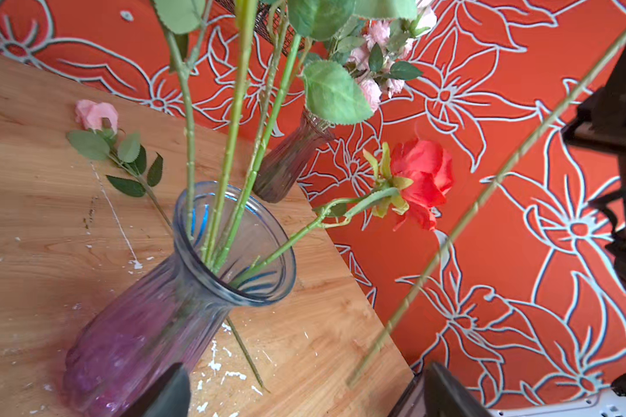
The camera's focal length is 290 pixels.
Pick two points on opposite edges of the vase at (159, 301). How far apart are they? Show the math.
Actual size ≈ 23.1 cm
Endpoints: (64, 376), (271, 215)
Size in pixels = √((271 - 64)² + (376 - 215)²) = 262 px
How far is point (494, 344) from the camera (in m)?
0.675
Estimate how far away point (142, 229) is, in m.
0.425
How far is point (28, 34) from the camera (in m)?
0.465
